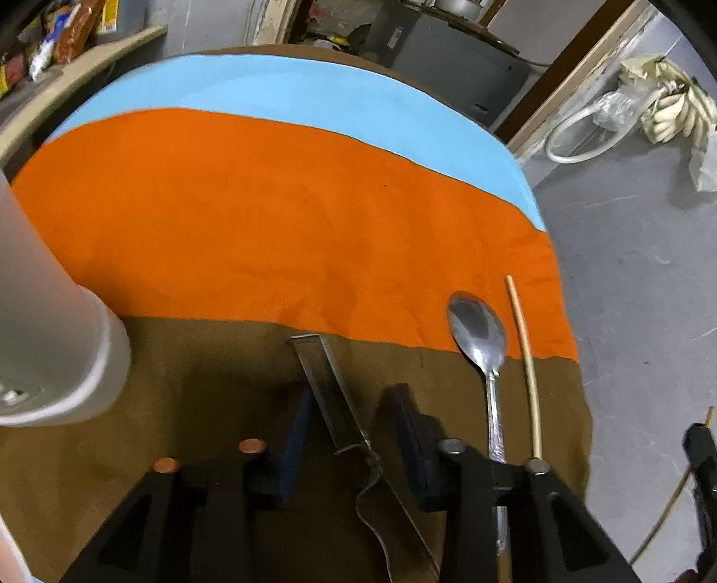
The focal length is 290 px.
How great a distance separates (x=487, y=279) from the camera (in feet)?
0.631

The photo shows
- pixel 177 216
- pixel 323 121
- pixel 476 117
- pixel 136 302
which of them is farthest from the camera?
pixel 476 117

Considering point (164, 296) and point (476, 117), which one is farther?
point (476, 117)

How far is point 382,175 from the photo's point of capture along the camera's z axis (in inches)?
7.61

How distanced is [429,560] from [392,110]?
0.340 meters

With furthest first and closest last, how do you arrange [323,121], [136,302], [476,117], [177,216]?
[476,117], [323,121], [177,216], [136,302]

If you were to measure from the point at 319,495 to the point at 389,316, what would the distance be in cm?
9.3

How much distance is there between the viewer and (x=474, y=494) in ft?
0.177

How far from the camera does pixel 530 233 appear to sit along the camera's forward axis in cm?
25.7

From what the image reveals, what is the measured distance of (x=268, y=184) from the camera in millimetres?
154

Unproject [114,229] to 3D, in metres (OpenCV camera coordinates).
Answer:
(-0.128, -0.036, 0.111)

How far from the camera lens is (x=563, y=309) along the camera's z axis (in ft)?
0.771

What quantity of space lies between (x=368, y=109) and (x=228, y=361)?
23.7 centimetres

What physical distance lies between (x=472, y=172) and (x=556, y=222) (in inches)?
25.13

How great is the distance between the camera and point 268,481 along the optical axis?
64mm

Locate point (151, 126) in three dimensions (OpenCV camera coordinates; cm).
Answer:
(-14.1, -12.0, 13.9)

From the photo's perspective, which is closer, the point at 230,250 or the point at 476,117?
the point at 230,250

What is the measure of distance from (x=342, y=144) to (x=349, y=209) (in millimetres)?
64

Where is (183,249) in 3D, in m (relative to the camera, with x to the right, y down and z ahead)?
(-0.085, -0.022, 0.123)

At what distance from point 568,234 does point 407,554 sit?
2.733ft

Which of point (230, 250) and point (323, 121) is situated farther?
point (323, 121)

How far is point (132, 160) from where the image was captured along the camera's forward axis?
12.7 centimetres

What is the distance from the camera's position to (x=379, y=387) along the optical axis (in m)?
0.128
